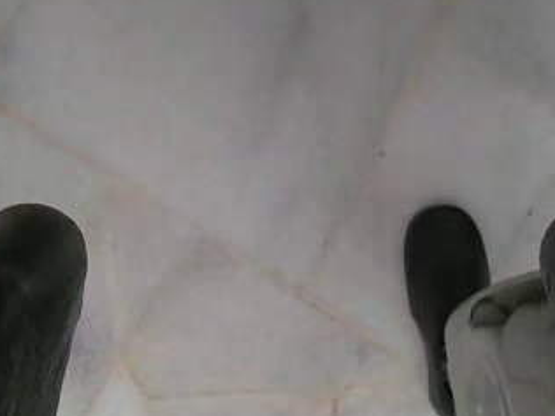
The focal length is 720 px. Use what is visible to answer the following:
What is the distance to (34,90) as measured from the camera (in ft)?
2.02

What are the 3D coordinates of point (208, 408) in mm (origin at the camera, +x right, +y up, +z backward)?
(-60, -173, -621)

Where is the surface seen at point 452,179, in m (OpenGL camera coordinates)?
(0.146, 0.024, -0.602)

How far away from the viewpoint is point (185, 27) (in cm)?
60.5

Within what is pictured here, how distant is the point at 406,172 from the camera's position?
1.981 ft

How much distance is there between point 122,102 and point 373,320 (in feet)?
0.93

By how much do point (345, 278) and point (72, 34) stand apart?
0.31 metres

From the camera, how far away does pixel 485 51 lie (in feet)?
1.95

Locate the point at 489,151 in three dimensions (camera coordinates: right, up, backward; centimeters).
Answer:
(17.6, 4.7, -59.9)

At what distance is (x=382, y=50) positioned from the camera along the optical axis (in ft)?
1.96

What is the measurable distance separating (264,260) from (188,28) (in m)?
0.21

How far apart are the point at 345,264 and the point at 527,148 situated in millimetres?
180

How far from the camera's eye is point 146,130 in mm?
613

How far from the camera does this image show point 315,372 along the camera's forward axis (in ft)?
2.02

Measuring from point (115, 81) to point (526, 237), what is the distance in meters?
0.37

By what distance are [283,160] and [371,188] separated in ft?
0.26

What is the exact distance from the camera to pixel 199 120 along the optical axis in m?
0.61

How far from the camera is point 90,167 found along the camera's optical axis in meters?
0.62
